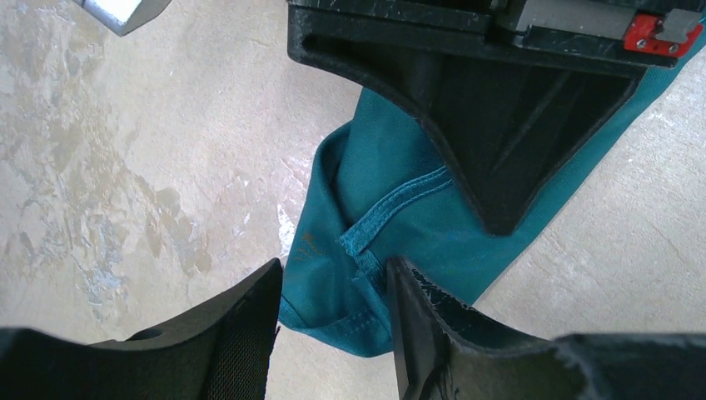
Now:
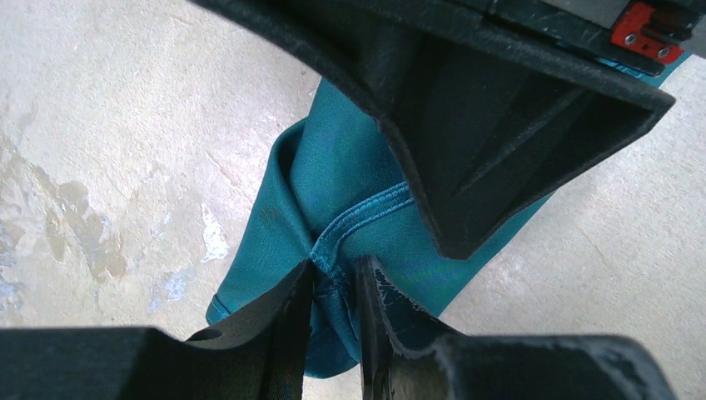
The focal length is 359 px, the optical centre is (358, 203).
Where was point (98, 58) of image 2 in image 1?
[189, 81]
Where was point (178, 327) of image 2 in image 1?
hidden
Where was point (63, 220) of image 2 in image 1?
[160, 222]
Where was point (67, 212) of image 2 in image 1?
[162, 215]
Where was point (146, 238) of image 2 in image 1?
[229, 237]
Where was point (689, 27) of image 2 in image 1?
moved
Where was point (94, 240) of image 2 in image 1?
[185, 239]
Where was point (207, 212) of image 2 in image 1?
[282, 213]
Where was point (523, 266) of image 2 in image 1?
[589, 260]
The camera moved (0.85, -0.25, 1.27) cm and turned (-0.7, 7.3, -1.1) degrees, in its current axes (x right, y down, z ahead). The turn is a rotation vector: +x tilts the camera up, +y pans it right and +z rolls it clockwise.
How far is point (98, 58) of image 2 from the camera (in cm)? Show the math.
Match in image 1: (189, 81)
Lens distortion: small
With the camera's turn undone = (189, 81) rotated by (0.7, -7.3, 1.1) degrees = (131, 63)
Shift in x = 131 - 98 = 33 px
Pixels from centre = 131 - 358 = -227 px
Depth = (focal length · move right - pixels from centre · move ahead) / shift = (359 · 0.85 - (-227) · 1.27) / 33 = (305.15 - (-288.29)) / 33 = 593.44 / 33 = 18.0 cm
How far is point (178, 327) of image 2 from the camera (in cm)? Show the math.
Match in image 1: hidden, so can't triangulate
Depth by eye ≈ 19.5 cm
